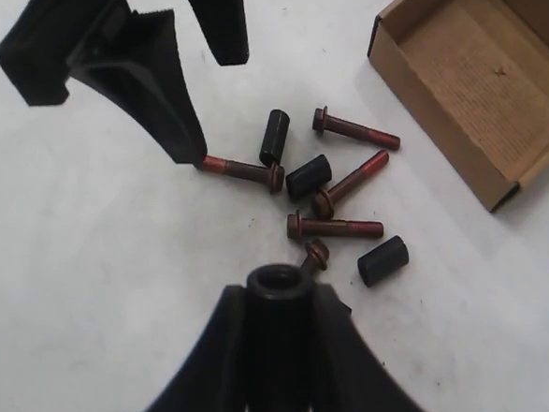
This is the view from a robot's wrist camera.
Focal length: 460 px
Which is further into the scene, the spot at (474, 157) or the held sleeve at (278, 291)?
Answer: The spot at (474, 157) is further away.
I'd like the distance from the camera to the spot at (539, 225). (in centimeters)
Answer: The camera is 31.0cm from the spot at (539, 225).
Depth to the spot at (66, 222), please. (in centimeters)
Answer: Maybe 29.8cm.
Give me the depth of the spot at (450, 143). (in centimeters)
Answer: Somewhere near 31.3cm.
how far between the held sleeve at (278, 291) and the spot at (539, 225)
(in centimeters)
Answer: About 26.8cm apart.
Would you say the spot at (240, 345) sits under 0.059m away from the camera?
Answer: no
